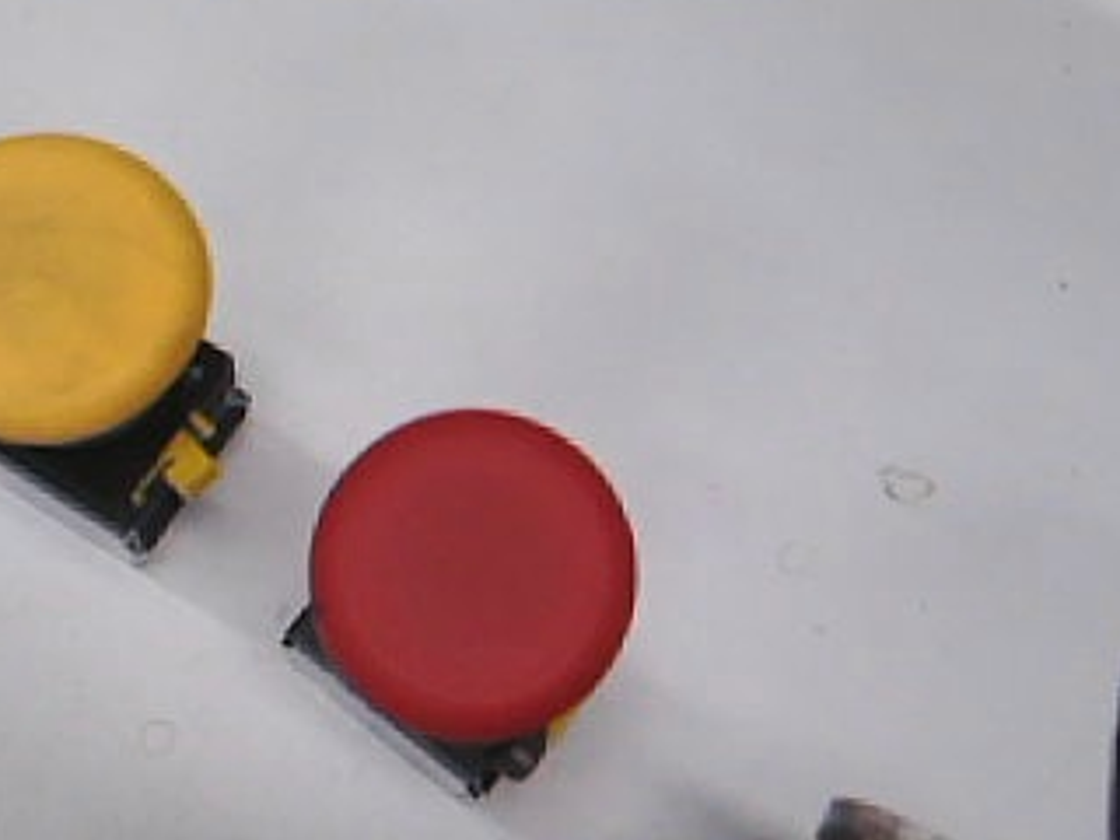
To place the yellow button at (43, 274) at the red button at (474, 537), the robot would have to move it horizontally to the right in the image.
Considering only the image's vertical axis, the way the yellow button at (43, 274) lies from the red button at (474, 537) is up.
